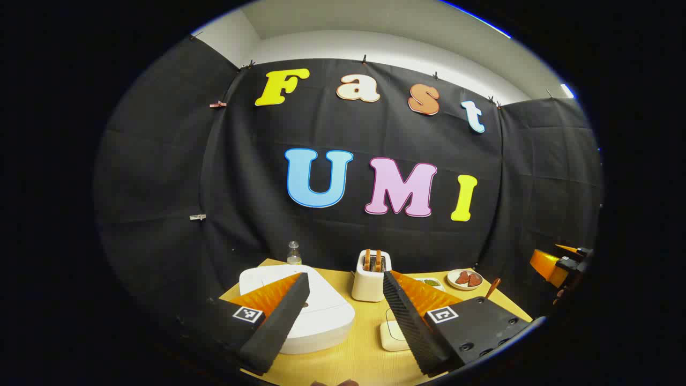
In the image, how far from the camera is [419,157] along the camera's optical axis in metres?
0.749

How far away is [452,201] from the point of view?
2.491ft

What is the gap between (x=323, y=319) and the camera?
0.247 metres

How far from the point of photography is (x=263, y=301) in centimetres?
7.9

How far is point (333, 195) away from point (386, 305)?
583 mm

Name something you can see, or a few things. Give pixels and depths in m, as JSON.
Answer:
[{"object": "rice cooker", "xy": [316, 316], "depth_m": 0.253}]

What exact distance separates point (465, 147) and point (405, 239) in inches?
25.08

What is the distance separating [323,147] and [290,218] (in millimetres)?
418

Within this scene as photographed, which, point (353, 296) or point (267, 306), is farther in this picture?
point (353, 296)

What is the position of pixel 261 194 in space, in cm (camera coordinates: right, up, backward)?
(-41.1, 1.5, -77.2)

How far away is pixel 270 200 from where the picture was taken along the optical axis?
779 mm

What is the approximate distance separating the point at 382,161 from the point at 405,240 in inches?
17.45

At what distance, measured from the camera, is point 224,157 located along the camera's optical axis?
0.755 m

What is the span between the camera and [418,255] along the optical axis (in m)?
0.767

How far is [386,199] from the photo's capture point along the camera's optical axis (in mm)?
781

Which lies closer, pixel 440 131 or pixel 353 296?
pixel 353 296

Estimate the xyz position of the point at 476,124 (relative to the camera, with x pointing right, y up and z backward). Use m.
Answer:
(0.732, 0.464, -0.664)

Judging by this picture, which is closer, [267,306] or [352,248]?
[267,306]
